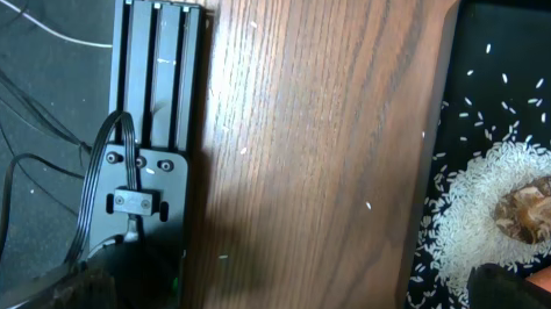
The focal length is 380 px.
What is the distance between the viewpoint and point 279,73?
0.28m

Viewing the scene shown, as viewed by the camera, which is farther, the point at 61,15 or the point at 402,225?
the point at 61,15

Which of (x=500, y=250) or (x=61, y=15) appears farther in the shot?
(x=61, y=15)

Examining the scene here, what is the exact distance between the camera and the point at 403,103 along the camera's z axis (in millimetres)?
283

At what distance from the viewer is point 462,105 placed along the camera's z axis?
0.28 metres

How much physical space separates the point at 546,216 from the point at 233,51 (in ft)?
0.86

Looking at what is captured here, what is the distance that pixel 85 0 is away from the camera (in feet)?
2.58

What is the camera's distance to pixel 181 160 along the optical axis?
0.27 m

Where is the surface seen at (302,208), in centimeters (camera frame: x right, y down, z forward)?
(2.2, 4.3, 30.3)

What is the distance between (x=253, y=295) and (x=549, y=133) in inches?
10.53

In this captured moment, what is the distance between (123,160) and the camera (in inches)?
10.57

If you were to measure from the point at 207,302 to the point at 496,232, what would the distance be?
0.803 ft

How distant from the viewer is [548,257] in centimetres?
29.4

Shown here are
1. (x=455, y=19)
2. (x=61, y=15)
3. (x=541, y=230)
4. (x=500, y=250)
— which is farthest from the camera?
(x=61, y=15)

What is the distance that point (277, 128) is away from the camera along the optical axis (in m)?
0.29

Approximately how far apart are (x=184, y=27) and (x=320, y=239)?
19.2 centimetres

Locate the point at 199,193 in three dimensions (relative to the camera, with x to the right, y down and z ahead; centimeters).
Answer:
(-6.1, 3.1, 30.6)

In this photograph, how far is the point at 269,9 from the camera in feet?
0.91

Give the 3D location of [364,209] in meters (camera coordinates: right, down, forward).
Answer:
(0.071, 0.044, 0.300)

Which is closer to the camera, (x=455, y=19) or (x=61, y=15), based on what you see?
(x=455, y=19)

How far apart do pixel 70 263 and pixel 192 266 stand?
10.0cm

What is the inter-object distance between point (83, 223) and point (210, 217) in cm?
9.2

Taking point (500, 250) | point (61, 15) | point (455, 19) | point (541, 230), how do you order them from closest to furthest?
point (455, 19) < point (541, 230) < point (500, 250) < point (61, 15)
